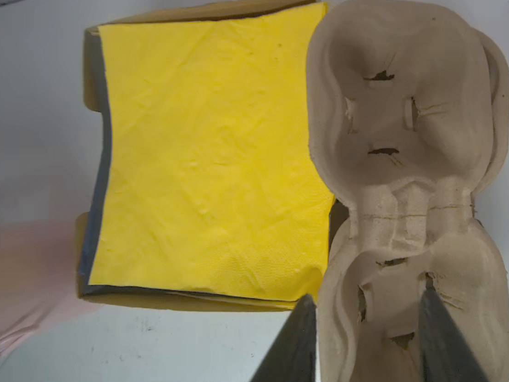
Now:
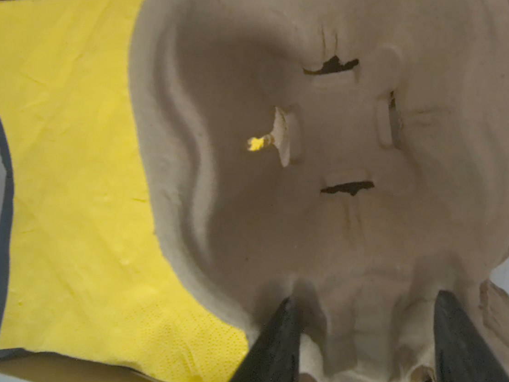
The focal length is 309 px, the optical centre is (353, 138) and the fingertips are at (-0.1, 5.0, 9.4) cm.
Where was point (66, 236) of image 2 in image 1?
[154, 195]
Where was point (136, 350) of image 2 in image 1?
[208, 278]
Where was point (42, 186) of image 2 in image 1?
[138, 157]
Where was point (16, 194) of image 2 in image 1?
[113, 164]
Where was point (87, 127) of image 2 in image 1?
[182, 113]
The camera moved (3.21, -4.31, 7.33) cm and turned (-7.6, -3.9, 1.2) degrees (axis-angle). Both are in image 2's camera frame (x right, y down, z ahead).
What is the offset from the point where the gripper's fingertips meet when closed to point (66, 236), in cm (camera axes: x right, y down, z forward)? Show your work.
Match in image 1: (154, 195)
Lens distortion: small
Corrected for the turn = (154, 195) rotated by (7.6, 3.9, -1.2) degrees = (186, 156)
Shift in x = 186 - 66 = 120 px
Pixels from centre = 186 - 353 = -167 px
Depth = (focal length * move right - pixels from centre * move ahead) / shift = (309 * 3.21 - (-167) * 7.33) / 120 = (991.89 - (-1224.11)) / 120 = 2216 / 120 = 18.5 cm
Right of the camera: about -17.3 cm
Down from the camera: about 5.5 cm
Offset = (right, down, depth) - fingertips = (-17.3, 5.5, 18.5) - (-0.1, 5.0, 9.4) = (-17.2, 0.5, 9.1) cm
Between the fingers? no
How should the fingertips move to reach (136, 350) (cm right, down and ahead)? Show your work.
Match in image 1: (208, 278)
Lens distortion: small
Corrected for the turn = (208, 278) rotated by (7.6, 3.9, -1.2) degrees = (241, 231)
Shift in y = 231 - 350 = -119 px
Pixels from centre = 231 - 138 = 93 px
Depth = (focal length * move down - pixels from centre * move ahead) / shift = (309 * (-4.31) - 93 * 7.33) / (-119) = (-1331.79 - 681.69) / (-119) = -2013.48 / (-119) = 16.9 cm
Right of the camera: about -12.0 cm
Down from the camera: about 10.9 cm
Offset = (right, down, depth) - fingertips = (-12.0, 10.9, 16.9) - (-0.1, 5.0, 9.4) = (-11.9, 5.9, 7.5) cm
Between the fingers? no
